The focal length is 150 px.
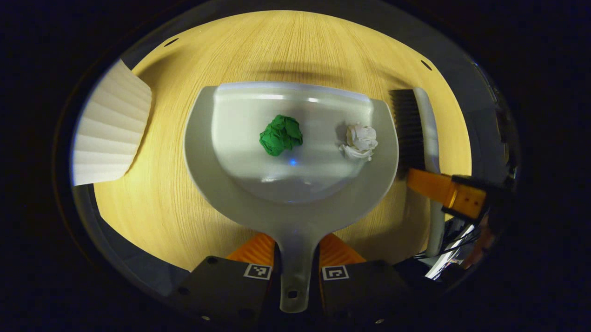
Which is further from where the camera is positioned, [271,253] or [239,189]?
[239,189]

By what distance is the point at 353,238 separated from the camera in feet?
0.521

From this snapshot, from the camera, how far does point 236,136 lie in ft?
0.473

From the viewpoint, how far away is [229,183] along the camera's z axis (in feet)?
0.447

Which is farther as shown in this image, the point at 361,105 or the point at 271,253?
the point at 361,105

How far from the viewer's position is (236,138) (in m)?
0.144

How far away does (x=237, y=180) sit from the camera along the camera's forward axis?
0.143 metres

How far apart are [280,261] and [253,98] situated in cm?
17.4

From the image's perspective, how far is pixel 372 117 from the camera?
0.156 metres

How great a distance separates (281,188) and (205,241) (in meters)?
0.126

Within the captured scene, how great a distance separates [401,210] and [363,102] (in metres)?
0.180

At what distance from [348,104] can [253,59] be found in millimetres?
153

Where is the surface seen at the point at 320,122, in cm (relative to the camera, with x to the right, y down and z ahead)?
(2.7, -5.3, 15.2)

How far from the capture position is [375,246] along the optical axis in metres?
0.164

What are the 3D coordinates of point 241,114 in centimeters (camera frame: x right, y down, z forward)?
(-5.8, -6.3, 14.4)

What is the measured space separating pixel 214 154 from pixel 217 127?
34mm

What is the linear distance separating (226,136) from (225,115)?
0.092ft

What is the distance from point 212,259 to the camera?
0.063 meters

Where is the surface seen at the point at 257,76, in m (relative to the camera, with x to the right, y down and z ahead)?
(-0.049, -0.132, 0.156)

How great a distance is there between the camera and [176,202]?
5.22 inches

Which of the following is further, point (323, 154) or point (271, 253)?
point (323, 154)
